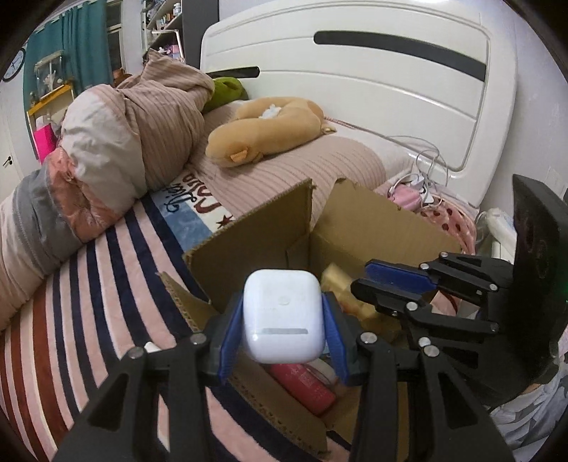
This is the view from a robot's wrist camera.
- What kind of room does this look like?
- It looks like a bedroom, with a bed that has a white headboard.
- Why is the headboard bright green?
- It isn't green; it's white with a dark stripe.
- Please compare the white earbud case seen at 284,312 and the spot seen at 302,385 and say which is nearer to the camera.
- the white earbud case
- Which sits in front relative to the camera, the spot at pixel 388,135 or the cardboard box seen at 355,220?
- the cardboard box seen at 355,220
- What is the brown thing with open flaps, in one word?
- Box
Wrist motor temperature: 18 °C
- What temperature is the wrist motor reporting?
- The wrist motor is reporting 18 °C.
